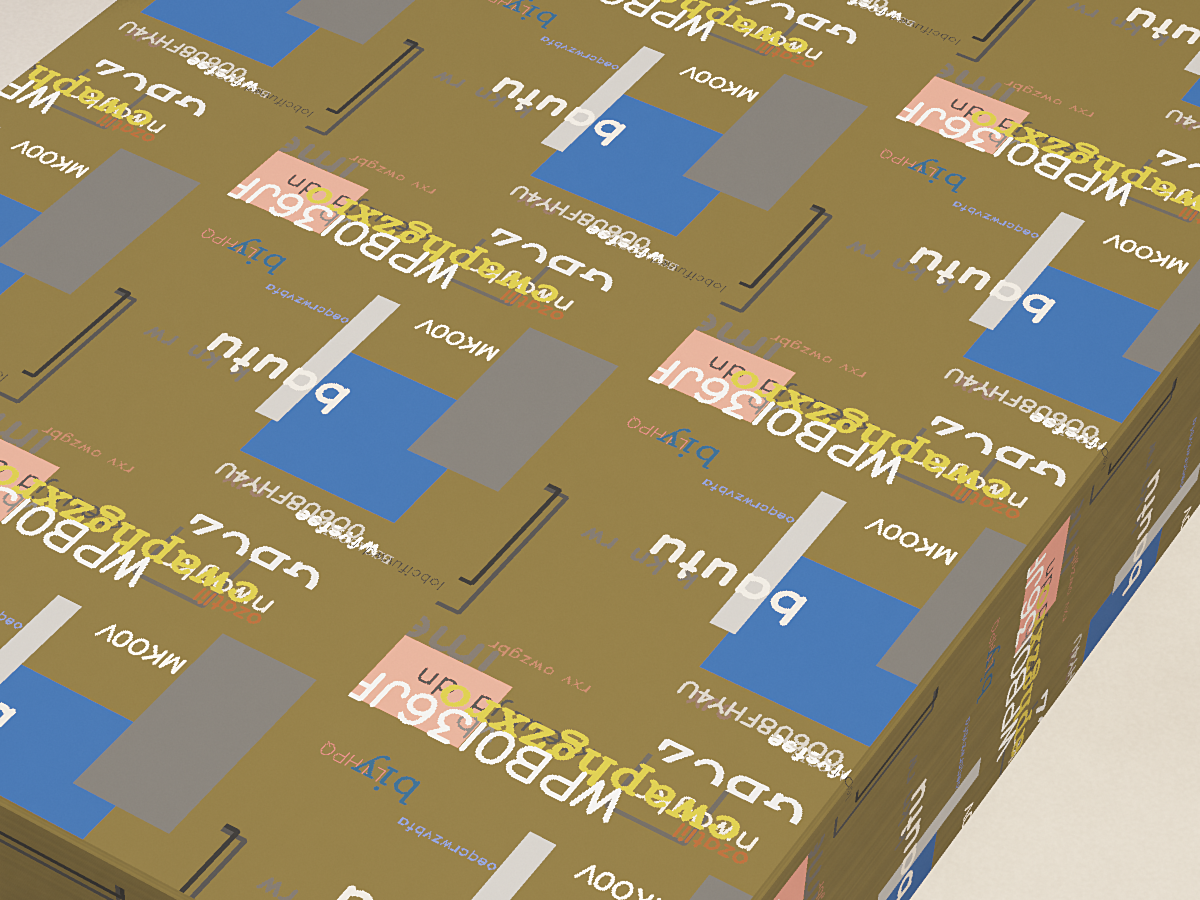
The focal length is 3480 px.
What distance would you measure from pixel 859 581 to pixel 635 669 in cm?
3.6

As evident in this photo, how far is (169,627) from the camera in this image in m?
0.470

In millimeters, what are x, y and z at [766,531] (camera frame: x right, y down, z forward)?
(23, 11, 487)

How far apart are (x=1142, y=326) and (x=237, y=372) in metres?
0.135

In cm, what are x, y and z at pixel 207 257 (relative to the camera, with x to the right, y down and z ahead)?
(-5.9, -2.9, 52.7)

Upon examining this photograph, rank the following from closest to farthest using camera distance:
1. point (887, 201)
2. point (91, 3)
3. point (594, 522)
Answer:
point (594, 522), point (887, 201), point (91, 3)

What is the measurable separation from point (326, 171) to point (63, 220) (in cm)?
4.2

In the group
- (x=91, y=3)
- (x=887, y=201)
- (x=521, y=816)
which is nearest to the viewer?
(x=521, y=816)

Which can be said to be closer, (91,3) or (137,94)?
(137,94)

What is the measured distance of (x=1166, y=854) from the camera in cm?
51.3

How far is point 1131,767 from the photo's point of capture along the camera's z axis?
52.6 cm

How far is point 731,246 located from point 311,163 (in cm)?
6.8

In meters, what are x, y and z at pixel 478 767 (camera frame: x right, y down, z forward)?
(-0.016, 0.041, 0.453)

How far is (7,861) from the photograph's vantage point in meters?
0.454

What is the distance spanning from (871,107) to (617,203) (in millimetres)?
49

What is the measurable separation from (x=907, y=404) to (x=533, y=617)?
0.231ft

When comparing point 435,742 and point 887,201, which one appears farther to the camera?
point 887,201

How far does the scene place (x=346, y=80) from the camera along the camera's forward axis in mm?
561

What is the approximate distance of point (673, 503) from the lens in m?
0.491

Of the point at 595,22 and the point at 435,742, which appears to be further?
the point at 595,22

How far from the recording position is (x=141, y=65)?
1.843 feet

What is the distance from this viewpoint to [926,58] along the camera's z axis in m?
0.571

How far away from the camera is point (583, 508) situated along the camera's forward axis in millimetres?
489
